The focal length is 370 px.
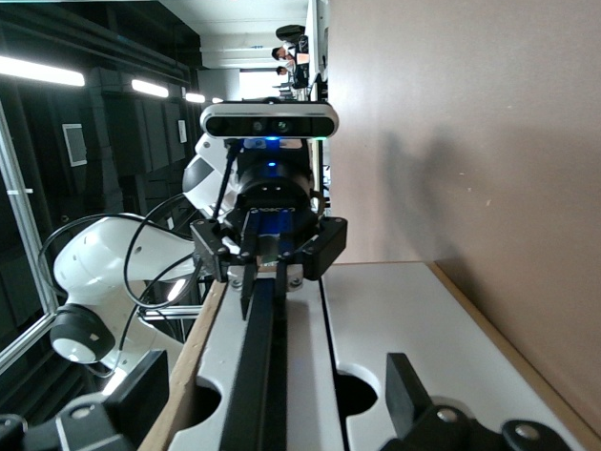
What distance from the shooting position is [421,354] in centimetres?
21.2

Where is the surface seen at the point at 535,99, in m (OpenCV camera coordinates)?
(0.129, -0.069, 0.199)

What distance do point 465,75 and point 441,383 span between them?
223mm

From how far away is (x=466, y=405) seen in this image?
0.174m

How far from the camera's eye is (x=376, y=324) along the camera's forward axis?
243 mm

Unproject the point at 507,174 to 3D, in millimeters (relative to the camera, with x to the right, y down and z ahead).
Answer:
(130, -32, 229)

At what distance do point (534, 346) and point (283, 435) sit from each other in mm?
151

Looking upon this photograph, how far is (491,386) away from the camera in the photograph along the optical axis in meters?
0.185

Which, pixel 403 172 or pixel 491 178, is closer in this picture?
pixel 491 178

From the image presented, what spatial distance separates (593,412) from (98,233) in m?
0.588

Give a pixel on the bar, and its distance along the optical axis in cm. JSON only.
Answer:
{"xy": [259, 349], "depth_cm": 17.8}

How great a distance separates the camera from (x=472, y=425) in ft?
0.345

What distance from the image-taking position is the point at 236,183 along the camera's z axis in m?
0.360

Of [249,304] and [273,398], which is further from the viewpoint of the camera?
[249,304]

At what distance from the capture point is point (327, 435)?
0.161 m

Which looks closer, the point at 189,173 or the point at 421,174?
the point at 421,174

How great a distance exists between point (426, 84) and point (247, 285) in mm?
266

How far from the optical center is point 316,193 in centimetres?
36.3
